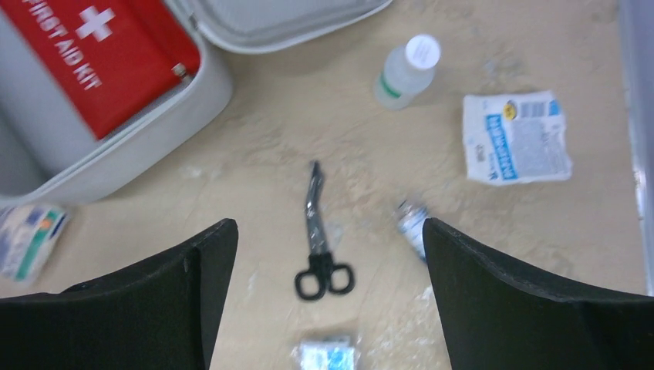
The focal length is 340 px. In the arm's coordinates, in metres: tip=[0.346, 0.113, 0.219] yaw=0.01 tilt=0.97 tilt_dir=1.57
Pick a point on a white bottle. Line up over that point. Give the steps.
White bottle: at (405, 79)
Spot straight below the gripper: (330, 219)
Offset right in the picture: about 0.064 m
Offset up in the picture: about 0.121 m
Picture right, in the arm's axes = (cos(yaw), sin(yaw)) = (cos(0.01), sin(0.01)) = (1.000, 0.010)
Picture up, in the arm's axes = (-sin(yaw), cos(yaw)) = (-0.010, 1.000)
Move = offset right * picture right + offset up * picture up = 0.064 * (1.000, 0.010) + 0.121 * (-0.010, 1.000) = (0.063, 0.122) m
New position = tip + move = (0.346, 0.113) + (0.063, 0.122) = (0.409, 0.235) m
Distance to move = sqrt(0.063^2 + 0.122^2) = 0.137 m
Lined up to begin with (within 0.02 m)? 0.137 >= 0.02, so no
